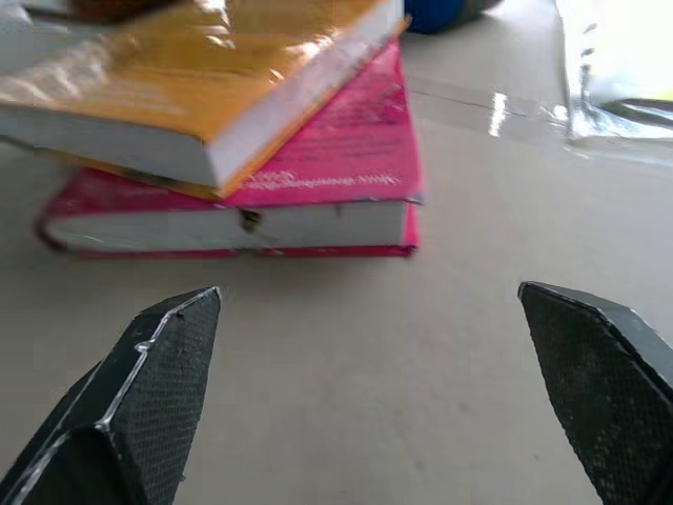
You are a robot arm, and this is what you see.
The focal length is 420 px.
3 centimeters: is the spot at pixel (x=172, y=475) farther than that from the camera? True or false?

True.

Estimate the distance from the camera to the spot at pixel (x=288, y=109). A rough figure will do.

19 centimeters.

Along the viewing direction, how far away is the spot at pixel (x=189, y=436)? A rough figure will do.

8 centimeters.

In this picture, how far from the camera is the spot at pixel (x=159, y=164)? A rough figure will do.

17 centimeters.

